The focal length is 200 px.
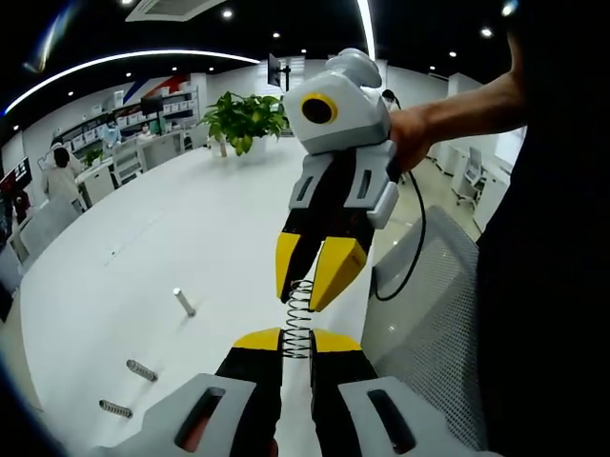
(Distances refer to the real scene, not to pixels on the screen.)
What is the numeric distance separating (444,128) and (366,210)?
0.177 metres

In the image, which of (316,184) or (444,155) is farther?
(444,155)

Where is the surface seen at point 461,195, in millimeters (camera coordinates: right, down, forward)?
(2649, -691, 2450)

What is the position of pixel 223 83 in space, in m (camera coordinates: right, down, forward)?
(-2.481, -5.038, 4.773)

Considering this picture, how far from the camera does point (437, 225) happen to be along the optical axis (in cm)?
23.9

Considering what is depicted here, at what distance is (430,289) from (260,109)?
759 mm

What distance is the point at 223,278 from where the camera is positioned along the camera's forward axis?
328 mm

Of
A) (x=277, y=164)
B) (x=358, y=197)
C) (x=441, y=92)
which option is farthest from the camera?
(x=441, y=92)

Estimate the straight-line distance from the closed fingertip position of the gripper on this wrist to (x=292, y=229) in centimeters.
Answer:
7.2

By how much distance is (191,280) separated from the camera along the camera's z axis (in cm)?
31.8

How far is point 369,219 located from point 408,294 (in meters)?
0.203

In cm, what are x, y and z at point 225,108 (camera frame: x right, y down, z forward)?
(-28.8, -50.4, 62.5)

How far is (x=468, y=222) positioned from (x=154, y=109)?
5.533 meters

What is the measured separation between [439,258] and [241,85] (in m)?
6.875

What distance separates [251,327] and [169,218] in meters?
0.412

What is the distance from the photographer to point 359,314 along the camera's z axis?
27.8cm

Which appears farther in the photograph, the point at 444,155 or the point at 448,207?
the point at 444,155

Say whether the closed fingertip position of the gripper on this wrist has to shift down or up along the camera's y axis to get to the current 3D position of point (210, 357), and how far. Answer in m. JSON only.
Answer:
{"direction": "down", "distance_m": 0.102}

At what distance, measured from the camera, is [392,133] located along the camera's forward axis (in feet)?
0.500

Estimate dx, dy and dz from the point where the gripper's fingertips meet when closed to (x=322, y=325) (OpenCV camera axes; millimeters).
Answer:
(29, 65, 150)

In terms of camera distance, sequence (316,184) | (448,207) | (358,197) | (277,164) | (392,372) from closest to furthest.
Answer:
(358,197)
(316,184)
(392,372)
(277,164)
(448,207)

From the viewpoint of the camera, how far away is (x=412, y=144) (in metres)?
0.164

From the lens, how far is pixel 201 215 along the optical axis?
48.8 centimetres

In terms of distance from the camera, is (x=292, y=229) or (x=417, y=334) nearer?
(x=292, y=229)

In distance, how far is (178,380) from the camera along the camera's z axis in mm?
179

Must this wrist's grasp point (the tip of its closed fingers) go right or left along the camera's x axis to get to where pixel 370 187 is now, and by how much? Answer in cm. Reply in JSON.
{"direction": "right", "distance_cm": 4.3}

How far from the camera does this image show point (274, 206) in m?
0.525
